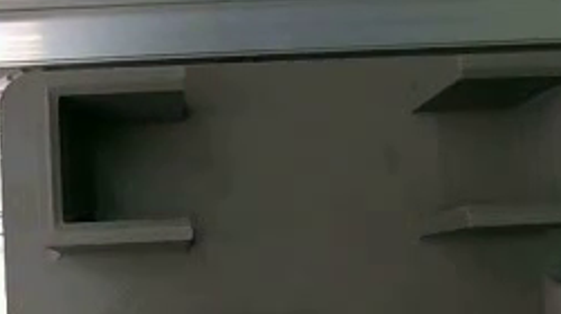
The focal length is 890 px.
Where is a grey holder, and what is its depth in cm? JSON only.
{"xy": [523, 133], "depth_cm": 22.7}
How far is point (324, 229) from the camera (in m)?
0.232
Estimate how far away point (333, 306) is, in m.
0.232
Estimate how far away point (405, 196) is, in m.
0.232
